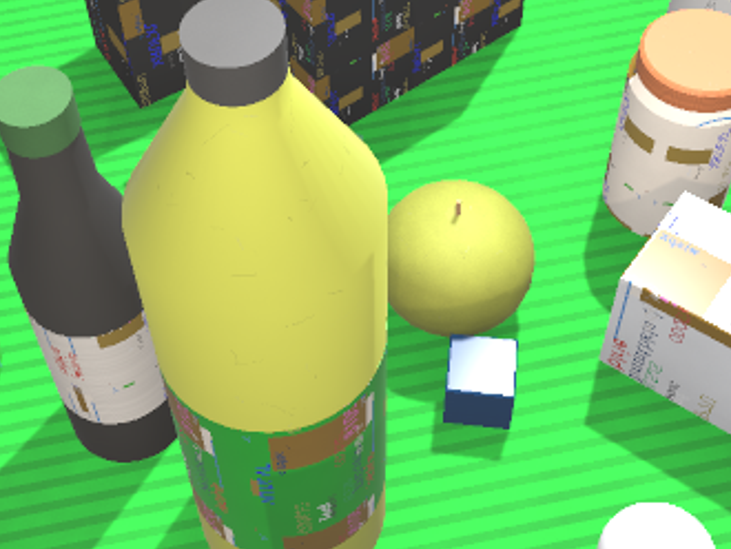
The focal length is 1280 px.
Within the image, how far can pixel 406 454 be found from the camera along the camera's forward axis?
624 millimetres

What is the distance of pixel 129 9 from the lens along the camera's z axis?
2.267 ft

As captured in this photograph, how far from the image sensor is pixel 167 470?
61.9 centimetres

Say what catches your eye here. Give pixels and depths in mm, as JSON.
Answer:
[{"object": "bottle", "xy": [78, 273], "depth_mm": 499}, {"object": "jar", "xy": [683, 116], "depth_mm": 614}]

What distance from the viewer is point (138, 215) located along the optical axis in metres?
0.401

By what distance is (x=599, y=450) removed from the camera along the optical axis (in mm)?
625

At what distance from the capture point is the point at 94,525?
0.603m

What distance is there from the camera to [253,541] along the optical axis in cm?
54.0

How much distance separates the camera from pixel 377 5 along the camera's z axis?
2.240 ft
